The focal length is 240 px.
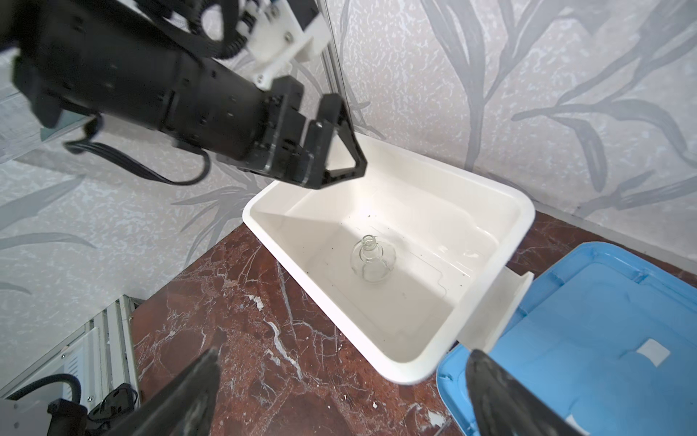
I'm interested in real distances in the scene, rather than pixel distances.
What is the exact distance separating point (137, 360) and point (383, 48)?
0.78 meters

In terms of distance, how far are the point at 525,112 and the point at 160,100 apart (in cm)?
50.0

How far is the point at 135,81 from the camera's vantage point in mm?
130

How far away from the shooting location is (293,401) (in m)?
0.36

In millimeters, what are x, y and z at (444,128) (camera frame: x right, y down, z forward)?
(231, -188, 541)

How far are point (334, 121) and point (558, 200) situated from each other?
19.19 inches

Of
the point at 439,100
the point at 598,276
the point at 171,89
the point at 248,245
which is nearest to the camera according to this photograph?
the point at 171,89

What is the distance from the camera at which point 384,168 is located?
0.41 m

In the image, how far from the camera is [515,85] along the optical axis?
0.39m

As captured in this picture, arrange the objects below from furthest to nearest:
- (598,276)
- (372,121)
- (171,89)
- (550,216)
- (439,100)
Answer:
(372,121)
(439,100)
(550,216)
(598,276)
(171,89)

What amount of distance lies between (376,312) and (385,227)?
0.17 metres

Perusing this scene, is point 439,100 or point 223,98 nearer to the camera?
point 223,98

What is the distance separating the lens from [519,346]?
327 mm

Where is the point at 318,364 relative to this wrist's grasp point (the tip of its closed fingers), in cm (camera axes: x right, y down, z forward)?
(-3.1, 16.2, 28.9)

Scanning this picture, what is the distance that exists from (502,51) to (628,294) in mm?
368

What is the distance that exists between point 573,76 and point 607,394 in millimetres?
376

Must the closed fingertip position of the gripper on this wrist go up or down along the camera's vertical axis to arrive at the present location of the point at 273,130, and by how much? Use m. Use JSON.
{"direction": "up", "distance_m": 0.108}

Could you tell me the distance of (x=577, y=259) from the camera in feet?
1.21

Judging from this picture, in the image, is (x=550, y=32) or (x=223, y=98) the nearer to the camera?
(x=223, y=98)

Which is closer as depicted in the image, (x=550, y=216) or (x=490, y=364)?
(x=490, y=364)

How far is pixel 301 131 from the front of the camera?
6.99 inches

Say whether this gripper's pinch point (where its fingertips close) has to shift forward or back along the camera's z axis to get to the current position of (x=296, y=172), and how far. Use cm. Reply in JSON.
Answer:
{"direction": "forward", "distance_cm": 8.6}

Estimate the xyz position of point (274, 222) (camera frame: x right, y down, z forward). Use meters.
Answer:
(-0.111, 0.006, 0.423)

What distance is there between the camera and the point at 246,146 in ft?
0.59

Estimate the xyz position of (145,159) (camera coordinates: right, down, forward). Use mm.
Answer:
(-399, -116, 506)

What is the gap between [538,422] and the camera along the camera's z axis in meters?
0.06

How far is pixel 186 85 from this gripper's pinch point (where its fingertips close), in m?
0.16
